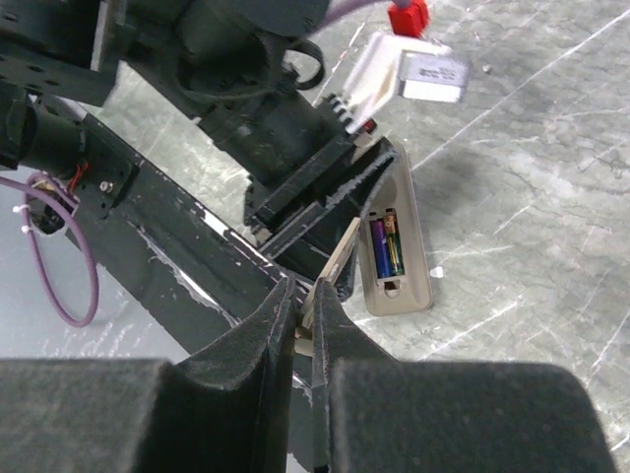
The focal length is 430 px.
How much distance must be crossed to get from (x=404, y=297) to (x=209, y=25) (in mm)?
215

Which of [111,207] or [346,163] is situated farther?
[111,207]

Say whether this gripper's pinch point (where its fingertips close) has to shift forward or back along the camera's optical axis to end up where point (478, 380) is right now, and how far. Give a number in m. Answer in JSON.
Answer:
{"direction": "back", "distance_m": 0.117}

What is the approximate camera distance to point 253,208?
0.261 m

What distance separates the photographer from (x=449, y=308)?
314mm

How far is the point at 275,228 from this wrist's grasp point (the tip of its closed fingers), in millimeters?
113

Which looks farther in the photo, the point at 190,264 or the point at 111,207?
the point at 111,207

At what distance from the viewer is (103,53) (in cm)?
18.6

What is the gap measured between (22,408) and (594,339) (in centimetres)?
32.3

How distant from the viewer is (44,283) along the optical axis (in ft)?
1.592

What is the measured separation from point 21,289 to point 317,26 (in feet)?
1.671

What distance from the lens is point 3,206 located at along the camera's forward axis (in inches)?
21.38

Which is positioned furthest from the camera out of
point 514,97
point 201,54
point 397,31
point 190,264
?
point 190,264

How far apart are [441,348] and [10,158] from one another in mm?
422

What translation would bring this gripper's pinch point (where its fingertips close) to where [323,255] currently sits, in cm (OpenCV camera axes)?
(0.9, -0.6, 12.8)

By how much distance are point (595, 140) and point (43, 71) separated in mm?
327

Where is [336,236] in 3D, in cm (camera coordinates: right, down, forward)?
(1.4, 0.0, 27.2)

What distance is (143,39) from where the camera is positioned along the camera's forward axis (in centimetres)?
19.1

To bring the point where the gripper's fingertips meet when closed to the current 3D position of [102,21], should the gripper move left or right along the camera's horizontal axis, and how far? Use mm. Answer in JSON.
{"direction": "left", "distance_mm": 85}

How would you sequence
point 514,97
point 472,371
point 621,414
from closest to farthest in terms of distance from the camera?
point 472,371
point 621,414
point 514,97

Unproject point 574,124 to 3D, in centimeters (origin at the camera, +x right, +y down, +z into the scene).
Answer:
(18.2, -7.8, 29.4)

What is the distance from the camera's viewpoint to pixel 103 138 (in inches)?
18.83

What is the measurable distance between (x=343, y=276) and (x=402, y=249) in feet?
0.170

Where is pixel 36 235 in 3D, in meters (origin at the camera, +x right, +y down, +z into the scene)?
(-0.330, -0.002, 0.509)

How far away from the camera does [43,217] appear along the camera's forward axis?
0.502 meters

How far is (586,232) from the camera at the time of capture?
11.17 inches
